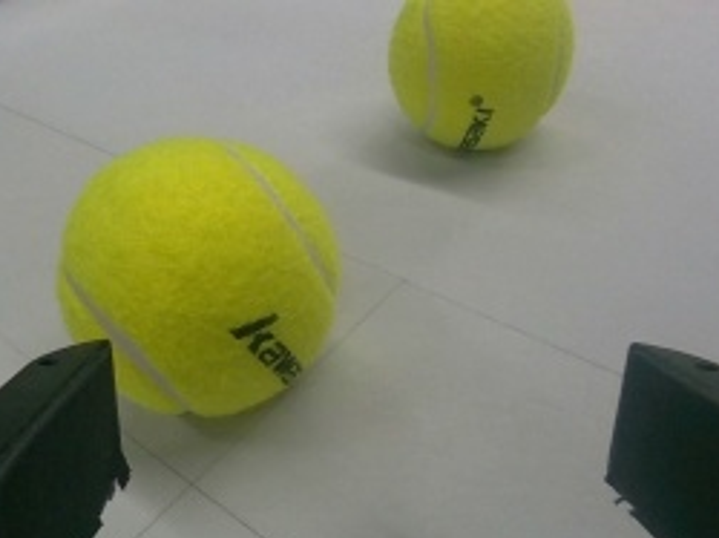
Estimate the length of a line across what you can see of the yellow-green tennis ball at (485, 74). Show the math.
True span ≈ 6.0 cm
Endpoints: (392, 74), (565, 74)
Span in the image = 565 - 392 = 173 px
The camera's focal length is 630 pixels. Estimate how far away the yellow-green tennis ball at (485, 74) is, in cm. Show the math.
Depth = focal length × true span / span in the image = 630 × 6.0 / 173 = 21.8 cm
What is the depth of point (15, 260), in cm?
22.0
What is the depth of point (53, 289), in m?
0.208
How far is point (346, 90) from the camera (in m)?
0.296
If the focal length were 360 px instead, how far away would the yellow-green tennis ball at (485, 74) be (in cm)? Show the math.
Depth = focal length × true span / span in the image = 360 × 6.0 / 173 = 12.5 cm
